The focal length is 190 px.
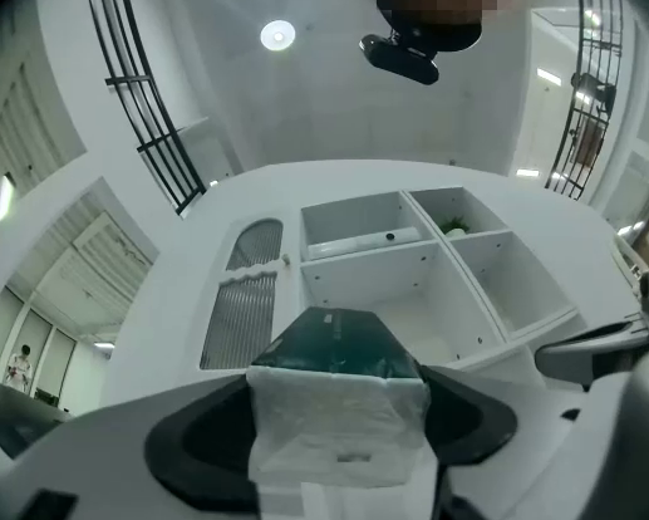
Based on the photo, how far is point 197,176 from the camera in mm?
2142

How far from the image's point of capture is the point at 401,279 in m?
0.566

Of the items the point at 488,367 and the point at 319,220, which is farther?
the point at 319,220

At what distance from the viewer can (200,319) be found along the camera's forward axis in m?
0.427

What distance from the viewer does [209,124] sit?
259.7cm

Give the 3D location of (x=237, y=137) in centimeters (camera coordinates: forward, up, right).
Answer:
(289.1, 215.2, -151.9)

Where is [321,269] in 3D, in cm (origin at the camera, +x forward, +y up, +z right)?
(51.1, -2.5, -0.7)

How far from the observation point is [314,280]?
54.2 cm

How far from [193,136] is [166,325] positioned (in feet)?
10.190

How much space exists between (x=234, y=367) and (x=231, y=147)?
3.616m

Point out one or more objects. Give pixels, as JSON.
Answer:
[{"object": "pack", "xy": [338, 372]}]

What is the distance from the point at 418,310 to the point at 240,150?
12.200 feet

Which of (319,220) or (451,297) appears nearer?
(451,297)

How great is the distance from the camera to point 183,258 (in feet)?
3.709

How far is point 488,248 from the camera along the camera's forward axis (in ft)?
1.603

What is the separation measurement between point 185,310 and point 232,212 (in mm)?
853

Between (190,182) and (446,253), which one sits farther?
(190,182)

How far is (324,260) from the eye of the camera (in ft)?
1.627
